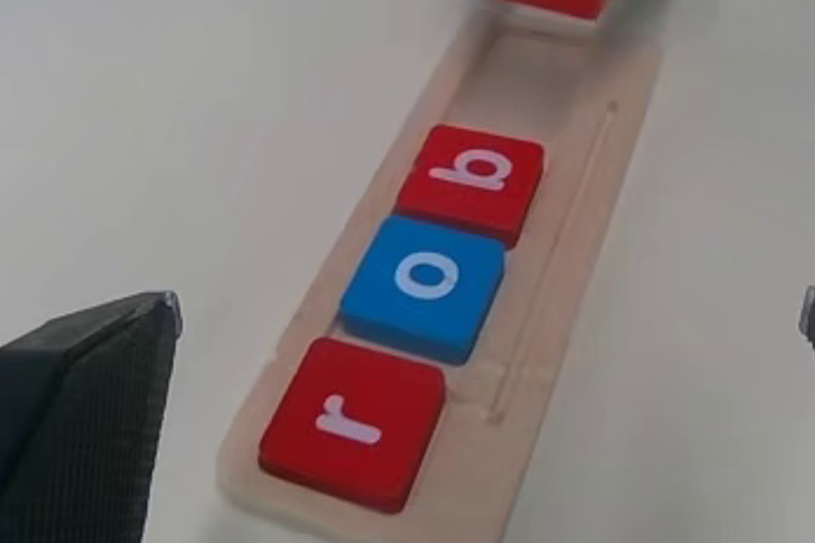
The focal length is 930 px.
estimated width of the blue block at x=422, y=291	0.03 metres
